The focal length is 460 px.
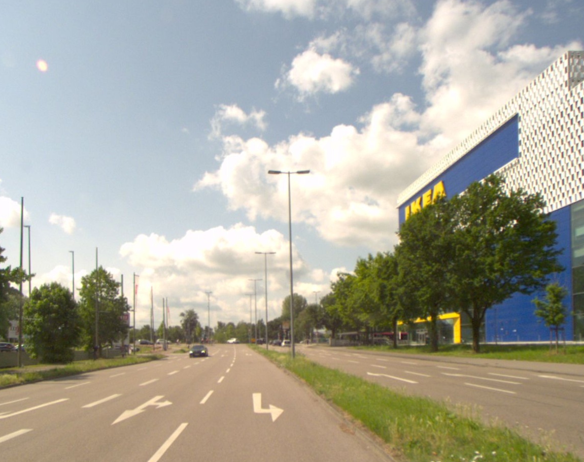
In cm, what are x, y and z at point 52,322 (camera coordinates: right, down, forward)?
(-1928, 705, 3468)

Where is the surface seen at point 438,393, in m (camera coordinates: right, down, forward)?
(4.16, 4.63, 12.99)

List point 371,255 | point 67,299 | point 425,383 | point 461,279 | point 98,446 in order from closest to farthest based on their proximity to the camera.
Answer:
point 98,446 < point 425,383 < point 67,299 < point 461,279 < point 371,255

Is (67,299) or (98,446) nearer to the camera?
(98,446)

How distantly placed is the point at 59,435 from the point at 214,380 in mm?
11419

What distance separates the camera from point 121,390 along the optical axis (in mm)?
15556

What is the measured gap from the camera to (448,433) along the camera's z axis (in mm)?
5813

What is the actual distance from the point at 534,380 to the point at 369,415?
44.5 feet

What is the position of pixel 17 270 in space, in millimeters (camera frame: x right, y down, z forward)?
(-15543, 2112, 24899)

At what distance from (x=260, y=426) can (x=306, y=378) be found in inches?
300

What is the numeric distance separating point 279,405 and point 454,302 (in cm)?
3650

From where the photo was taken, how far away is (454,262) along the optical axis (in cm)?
4487

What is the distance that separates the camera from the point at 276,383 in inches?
671

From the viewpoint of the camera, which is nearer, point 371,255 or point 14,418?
point 14,418

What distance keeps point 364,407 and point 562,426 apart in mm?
3459

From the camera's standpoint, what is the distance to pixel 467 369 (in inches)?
970

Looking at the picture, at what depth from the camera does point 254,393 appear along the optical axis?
14.1m

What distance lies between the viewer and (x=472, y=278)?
38428mm

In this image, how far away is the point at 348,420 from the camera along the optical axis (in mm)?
8099

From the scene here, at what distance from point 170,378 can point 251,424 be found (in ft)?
42.9

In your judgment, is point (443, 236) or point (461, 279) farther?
point (461, 279)

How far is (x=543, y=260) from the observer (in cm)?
3925

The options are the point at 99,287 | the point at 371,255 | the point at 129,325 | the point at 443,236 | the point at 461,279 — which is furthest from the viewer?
the point at 371,255
